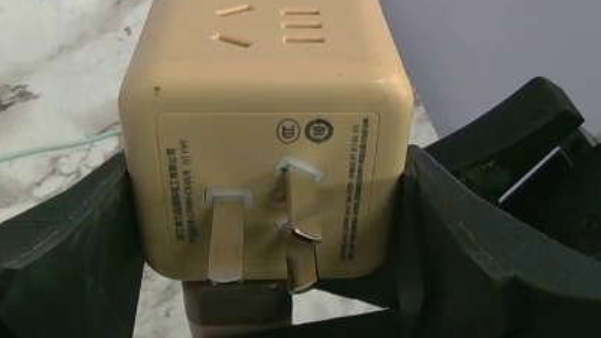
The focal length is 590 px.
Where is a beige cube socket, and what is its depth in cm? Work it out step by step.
Position in the image: (268, 92)
Endpoints: (121, 126), (407, 132)
Size in the image = √((407 - 121)² + (132 - 126)²) = 286 px
Actual size ≈ 5.5 cm
Distance from the camera = focal length · actual size / size in the image = 590 · 5.5 / 286 = 11.3 cm
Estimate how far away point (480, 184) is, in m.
0.187
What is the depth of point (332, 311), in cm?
50.7
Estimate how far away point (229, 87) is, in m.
0.108
